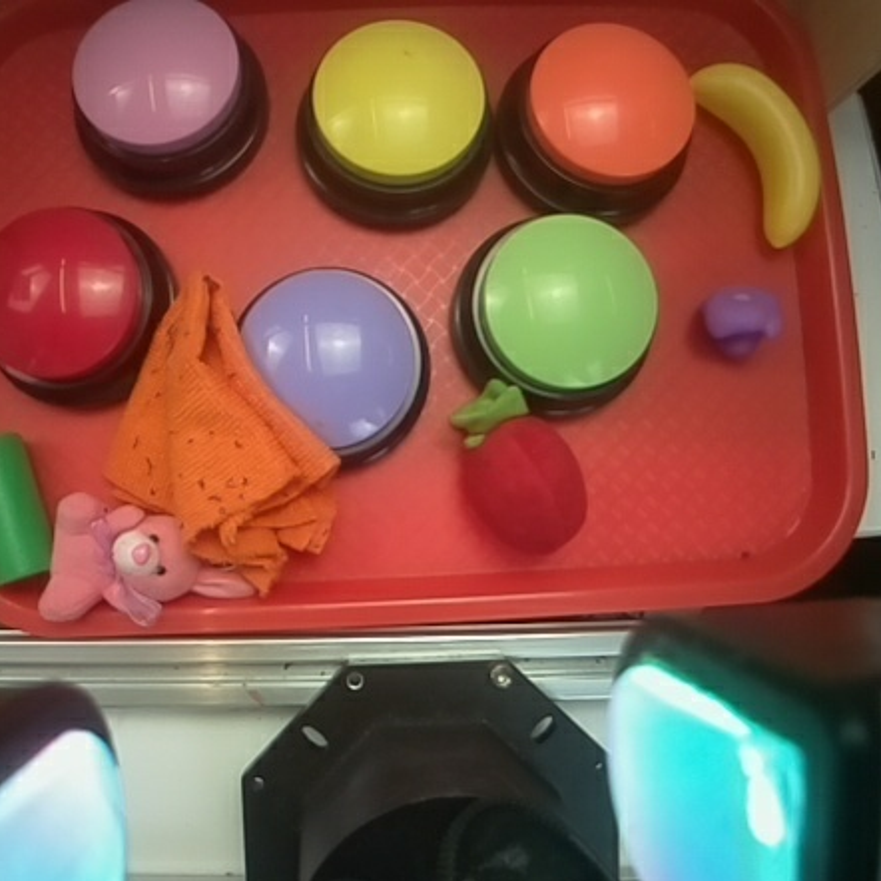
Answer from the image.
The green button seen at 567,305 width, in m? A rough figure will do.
about 0.08 m
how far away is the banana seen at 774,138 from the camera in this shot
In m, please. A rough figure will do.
about 0.27 m
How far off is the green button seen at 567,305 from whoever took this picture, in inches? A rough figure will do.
about 10 in
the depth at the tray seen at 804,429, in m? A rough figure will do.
about 0.29 m
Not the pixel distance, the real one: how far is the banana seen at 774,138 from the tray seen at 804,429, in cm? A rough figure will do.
about 13 cm
